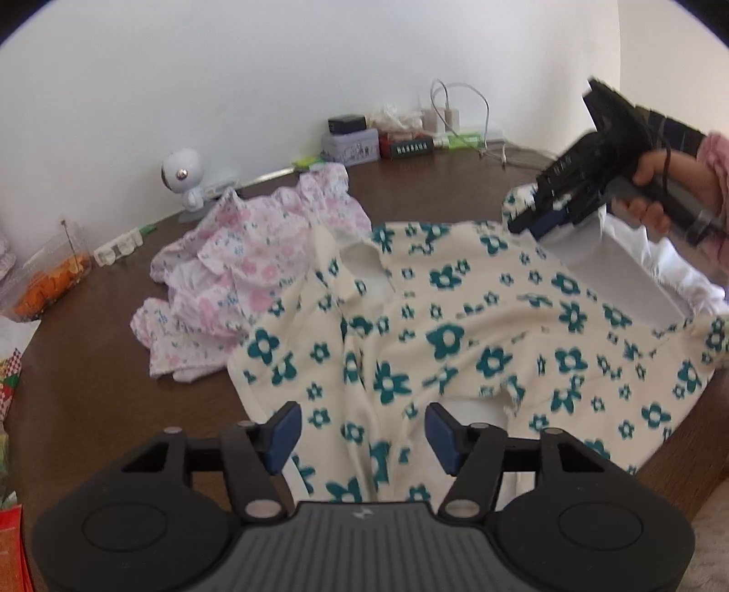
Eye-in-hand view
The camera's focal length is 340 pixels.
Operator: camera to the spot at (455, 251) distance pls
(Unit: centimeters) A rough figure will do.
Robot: 32 centimeters
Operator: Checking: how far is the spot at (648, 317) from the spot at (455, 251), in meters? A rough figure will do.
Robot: 0.22 meters
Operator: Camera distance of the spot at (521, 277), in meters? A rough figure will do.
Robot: 0.30 meters
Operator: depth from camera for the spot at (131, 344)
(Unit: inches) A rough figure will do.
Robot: 12 inches
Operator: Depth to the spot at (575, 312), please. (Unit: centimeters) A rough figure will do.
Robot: 26 centimeters
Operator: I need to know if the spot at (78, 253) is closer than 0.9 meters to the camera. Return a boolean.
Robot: True
